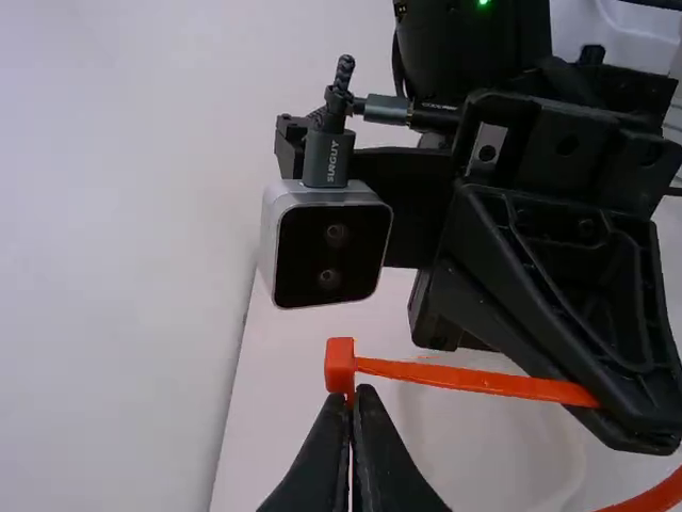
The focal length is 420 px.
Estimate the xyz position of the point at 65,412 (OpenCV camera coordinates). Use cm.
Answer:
(-27.6, 14.8, 40.0)

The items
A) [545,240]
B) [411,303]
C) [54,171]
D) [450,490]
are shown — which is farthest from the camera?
[54,171]

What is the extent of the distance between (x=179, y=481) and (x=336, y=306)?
321 mm

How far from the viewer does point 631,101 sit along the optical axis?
21.0 cm

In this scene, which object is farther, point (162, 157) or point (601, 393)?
point (162, 157)

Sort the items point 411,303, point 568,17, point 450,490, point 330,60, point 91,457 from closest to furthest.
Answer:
1. point 411,303
2. point 568,17
3. point 450,490
4. point 91,457
5. point 330,60

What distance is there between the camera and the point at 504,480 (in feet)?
1.162

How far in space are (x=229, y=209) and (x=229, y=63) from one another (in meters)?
0.302

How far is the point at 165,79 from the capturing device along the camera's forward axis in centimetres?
77.4

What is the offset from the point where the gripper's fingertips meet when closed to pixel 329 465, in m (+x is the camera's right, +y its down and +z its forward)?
(-0.003, -0.004, -0.034)

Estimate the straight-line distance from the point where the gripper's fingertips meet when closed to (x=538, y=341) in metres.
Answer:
0.051

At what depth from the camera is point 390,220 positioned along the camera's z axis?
0.145m

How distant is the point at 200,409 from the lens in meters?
0.575

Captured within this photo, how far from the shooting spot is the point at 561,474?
1.109ft

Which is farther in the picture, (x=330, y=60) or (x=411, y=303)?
(x=330, y=60)

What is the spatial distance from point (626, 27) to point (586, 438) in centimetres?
31.2

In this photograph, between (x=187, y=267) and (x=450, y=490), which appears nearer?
(x=450, y=490)

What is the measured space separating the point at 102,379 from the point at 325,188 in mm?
439

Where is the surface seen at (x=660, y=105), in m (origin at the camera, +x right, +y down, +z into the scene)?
(0.160, -0.080, 0.212)

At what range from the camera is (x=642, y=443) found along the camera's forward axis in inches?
3.40

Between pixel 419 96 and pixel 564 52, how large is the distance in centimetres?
8.5

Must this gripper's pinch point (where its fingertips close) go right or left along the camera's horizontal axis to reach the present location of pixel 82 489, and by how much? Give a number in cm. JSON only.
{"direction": "left", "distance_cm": 24.8}

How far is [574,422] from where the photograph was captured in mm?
364

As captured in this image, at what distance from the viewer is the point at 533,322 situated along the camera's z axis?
10.7 centimetres

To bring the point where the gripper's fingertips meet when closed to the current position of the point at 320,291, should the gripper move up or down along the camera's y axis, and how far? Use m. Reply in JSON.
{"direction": "up", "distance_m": 0.023}

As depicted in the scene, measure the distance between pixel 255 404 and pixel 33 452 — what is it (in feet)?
0.878

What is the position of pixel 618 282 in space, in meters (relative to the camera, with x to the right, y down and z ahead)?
(0.082, 0.007, 0.126)
